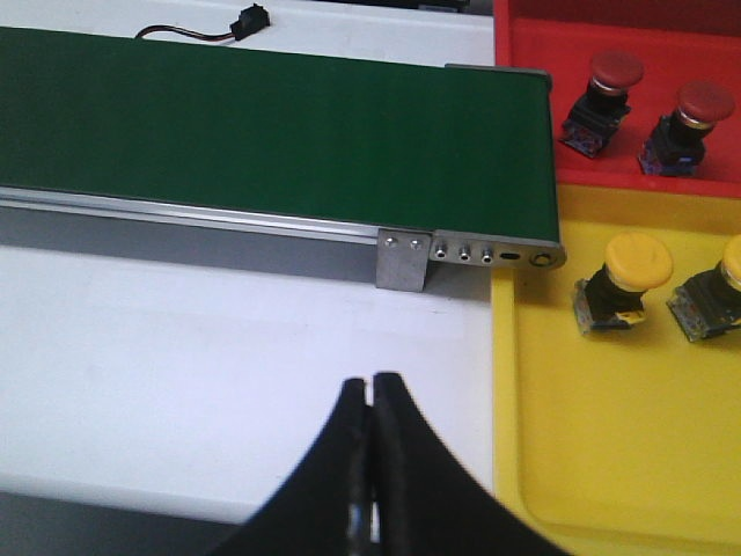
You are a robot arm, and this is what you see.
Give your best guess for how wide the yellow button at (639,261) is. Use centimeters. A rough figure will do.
4 cm

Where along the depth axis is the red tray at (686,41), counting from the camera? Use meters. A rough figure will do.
0.55 m

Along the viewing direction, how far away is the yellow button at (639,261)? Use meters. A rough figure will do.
0.32 m

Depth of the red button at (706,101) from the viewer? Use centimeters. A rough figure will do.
39 cm

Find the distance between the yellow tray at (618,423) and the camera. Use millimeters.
352 mm

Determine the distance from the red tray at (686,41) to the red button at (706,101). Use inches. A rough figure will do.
8 in

